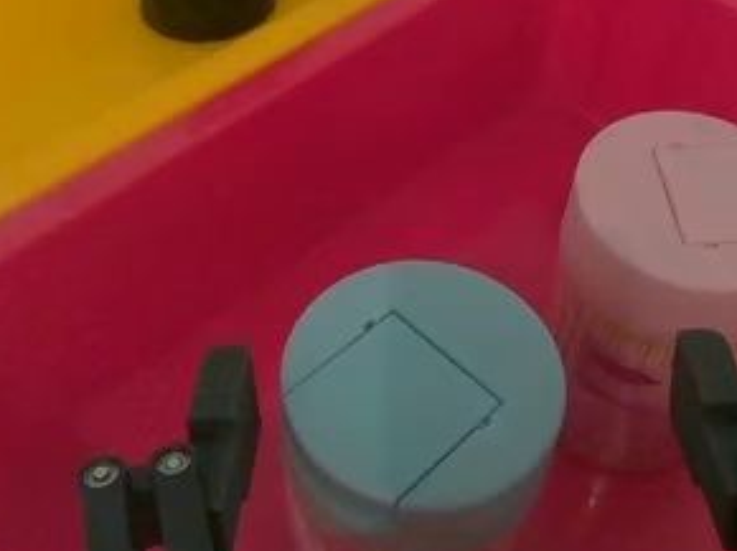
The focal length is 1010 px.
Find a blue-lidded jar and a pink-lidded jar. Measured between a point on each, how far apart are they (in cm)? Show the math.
Blue-lidded jar: at (423, 392), depth ≈ 17.1 cm
Pink-lidded jar: at (687, 214), depth ≈ 20.4 cm
Offset in the image plane ≈ 6.1 cm
Depth offset = 20.4 − 17.1 = 3.3 cm
Distance = √(offset in the image plane² + depth offset²) = √(6.1² + 3.3²) = 6.9 cm
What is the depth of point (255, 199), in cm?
25.7
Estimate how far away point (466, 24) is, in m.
0.289
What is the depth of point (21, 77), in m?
0.338
